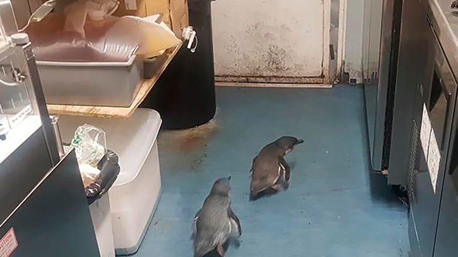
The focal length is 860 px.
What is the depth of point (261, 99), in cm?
397.4
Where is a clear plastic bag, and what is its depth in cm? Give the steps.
Location: (98, 35)
Edges: (26, 32), (178, 40)
Span in the image = sqrt((178 - 26)^2 + (40 - 32)^2) = 152 px
Real span ≈ 48.4 cm
Depth = focal length * real span / span in the image = 860 * 48.4 / 152 = 273.8 cm
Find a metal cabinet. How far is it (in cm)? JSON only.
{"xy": [429, 157], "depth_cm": 243.3}
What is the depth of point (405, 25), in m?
2.767
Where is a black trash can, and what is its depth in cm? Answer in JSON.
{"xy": [189, 69], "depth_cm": 356.6}
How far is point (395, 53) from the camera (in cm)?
286.2
